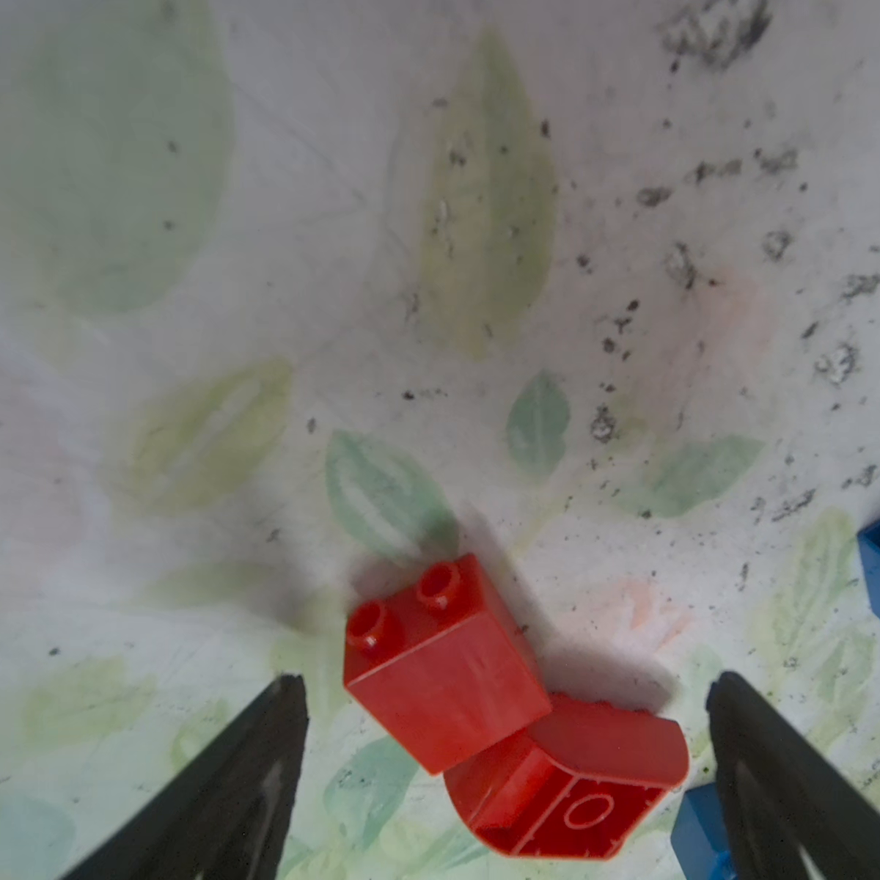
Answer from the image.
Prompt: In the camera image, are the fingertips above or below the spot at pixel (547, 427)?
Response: Below

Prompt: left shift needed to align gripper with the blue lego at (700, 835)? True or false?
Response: False

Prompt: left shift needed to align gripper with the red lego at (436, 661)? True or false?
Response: True

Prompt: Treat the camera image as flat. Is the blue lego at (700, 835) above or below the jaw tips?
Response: Below

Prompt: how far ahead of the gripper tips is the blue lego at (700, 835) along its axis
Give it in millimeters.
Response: About 27 mm

